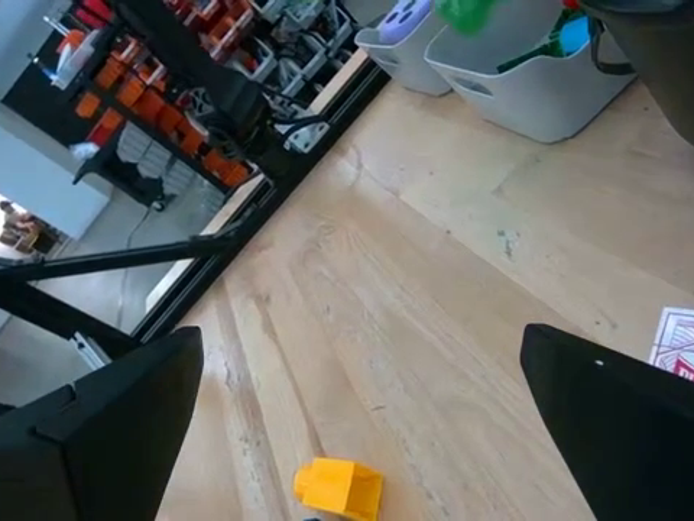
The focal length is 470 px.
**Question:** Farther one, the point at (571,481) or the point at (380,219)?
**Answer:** The point at (380,219)

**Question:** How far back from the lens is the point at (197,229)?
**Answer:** ~314.9 centimetres

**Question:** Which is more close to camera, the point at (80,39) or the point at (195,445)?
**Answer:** The point at (195,445)

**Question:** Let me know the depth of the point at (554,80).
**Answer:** ~32.1 centimetres

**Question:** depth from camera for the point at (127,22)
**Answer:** ~48.4 centimetres

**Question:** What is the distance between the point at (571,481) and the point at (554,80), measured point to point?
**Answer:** ~24.6 centimetres

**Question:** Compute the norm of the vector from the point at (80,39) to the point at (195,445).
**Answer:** ~237.2 centimetres

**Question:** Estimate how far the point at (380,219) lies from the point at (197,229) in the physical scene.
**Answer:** ~288.7 centimetres

